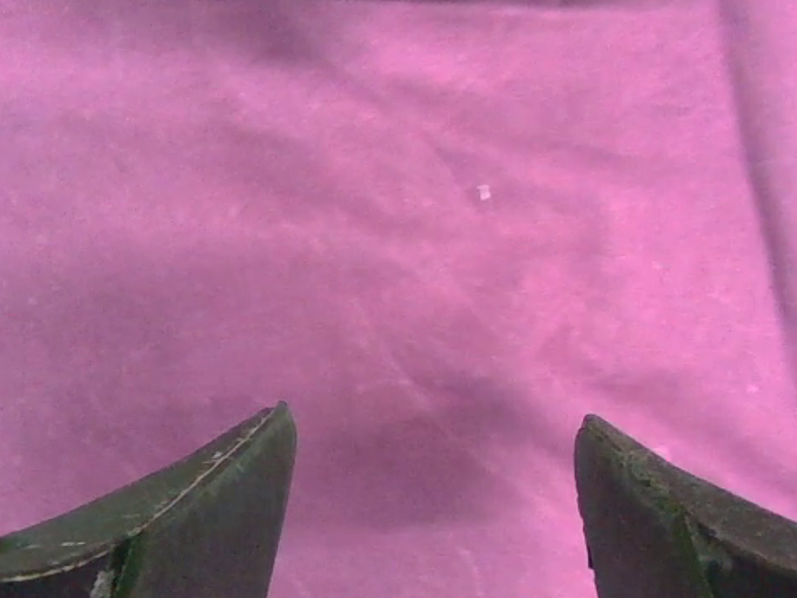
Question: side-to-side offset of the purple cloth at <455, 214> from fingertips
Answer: 0.006 m to the right.

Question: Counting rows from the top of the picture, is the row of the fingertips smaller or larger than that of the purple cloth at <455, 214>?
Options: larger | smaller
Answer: larger

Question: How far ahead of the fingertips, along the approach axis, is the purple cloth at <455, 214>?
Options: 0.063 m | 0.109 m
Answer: 0.063 m

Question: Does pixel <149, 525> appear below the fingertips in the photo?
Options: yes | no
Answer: yes

